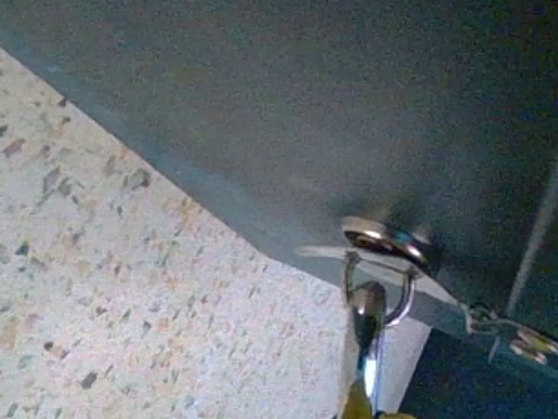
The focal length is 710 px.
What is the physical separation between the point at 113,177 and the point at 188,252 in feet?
0.113

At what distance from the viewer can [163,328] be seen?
14.2 cm

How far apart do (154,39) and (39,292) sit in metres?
0.052

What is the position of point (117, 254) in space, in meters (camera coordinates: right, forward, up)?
(-0.026, 0.117, -0.007)

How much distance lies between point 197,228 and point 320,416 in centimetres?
20.4

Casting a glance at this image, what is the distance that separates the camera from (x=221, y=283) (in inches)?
6.31

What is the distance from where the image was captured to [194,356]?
162 millimetres

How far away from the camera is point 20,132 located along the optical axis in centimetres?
8.7

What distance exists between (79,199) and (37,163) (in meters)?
0.012

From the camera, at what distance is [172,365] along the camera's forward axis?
0.500ft

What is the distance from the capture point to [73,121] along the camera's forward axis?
9.5 cm

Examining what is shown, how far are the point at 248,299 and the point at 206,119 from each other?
107 millimetres

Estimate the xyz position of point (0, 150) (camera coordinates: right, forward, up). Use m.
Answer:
(-0.033, 0.085, 0.007)

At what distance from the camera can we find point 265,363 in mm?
214

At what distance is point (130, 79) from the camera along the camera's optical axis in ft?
0.250

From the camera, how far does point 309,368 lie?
26.4 centimetres

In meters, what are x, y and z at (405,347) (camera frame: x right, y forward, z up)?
(0.094, 0.522, -0.102)

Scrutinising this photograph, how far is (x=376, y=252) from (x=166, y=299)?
0.190 feet
